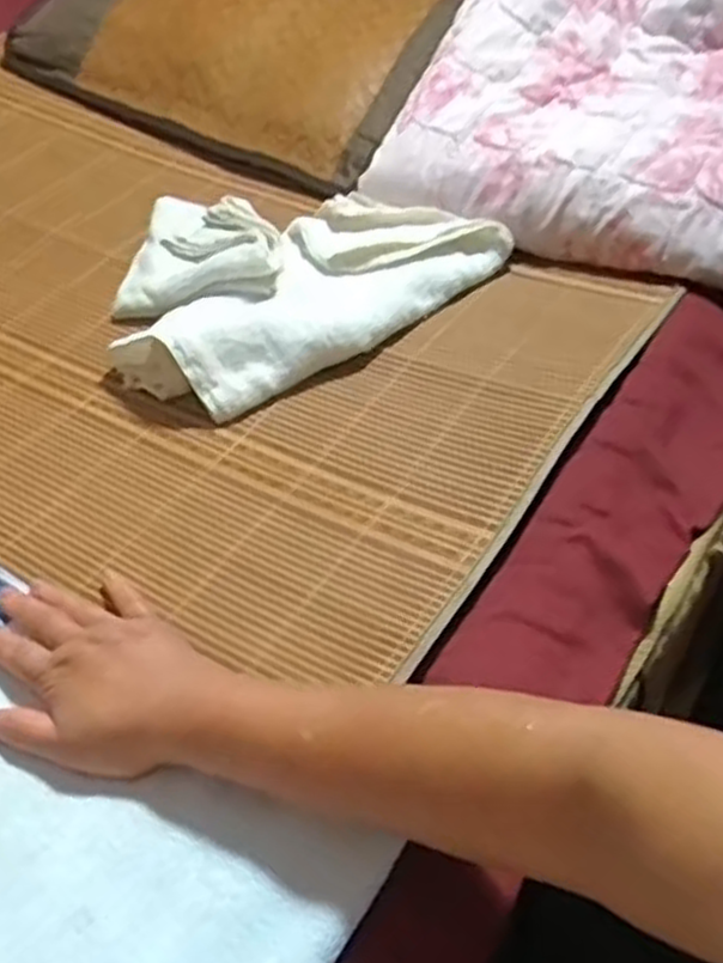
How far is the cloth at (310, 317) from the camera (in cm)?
83.4
